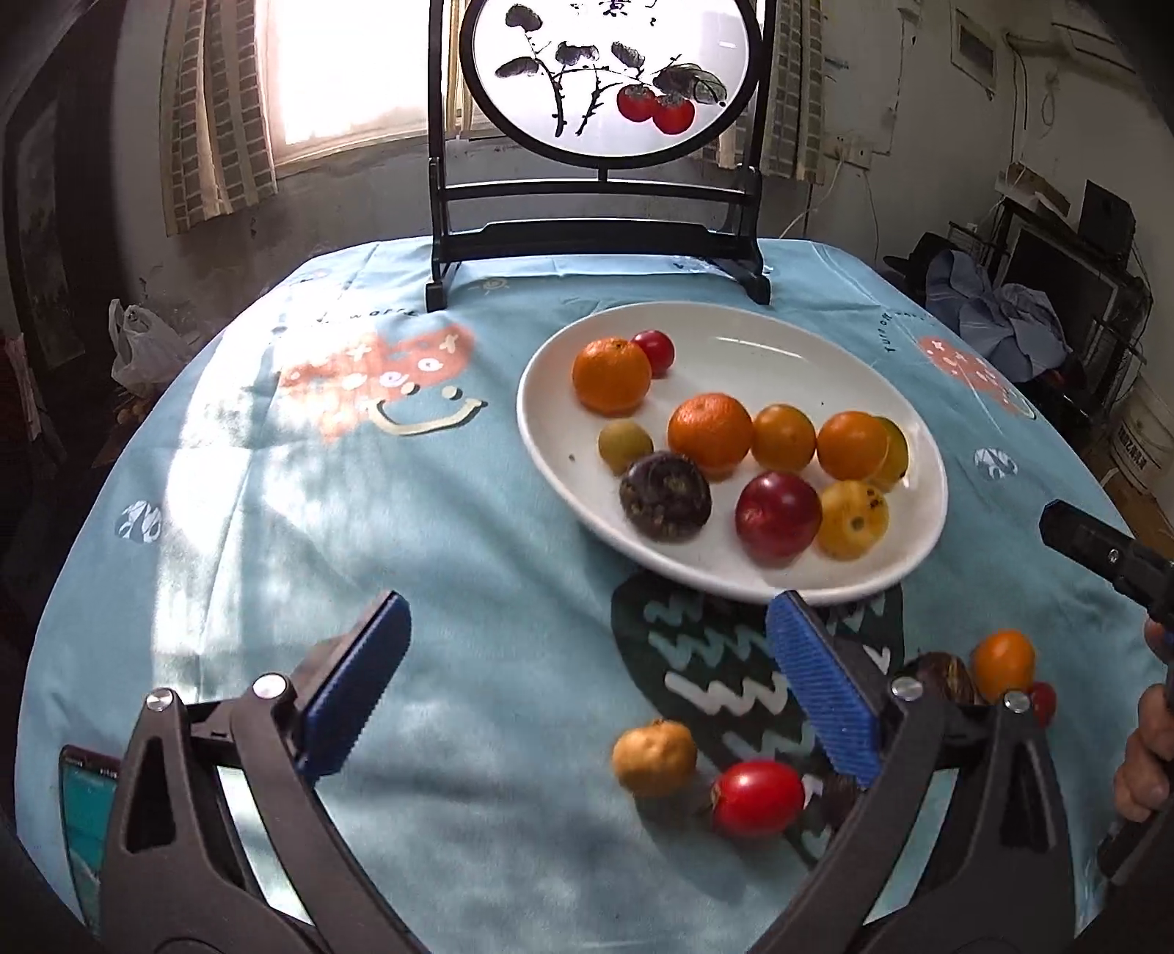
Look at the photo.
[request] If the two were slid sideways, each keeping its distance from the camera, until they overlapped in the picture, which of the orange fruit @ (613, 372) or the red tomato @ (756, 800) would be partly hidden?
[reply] The orange fruit.
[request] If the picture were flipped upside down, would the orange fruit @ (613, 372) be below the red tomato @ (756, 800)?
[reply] Yes.
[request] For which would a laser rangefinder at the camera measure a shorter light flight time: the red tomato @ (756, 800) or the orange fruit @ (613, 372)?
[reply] The red tomato.
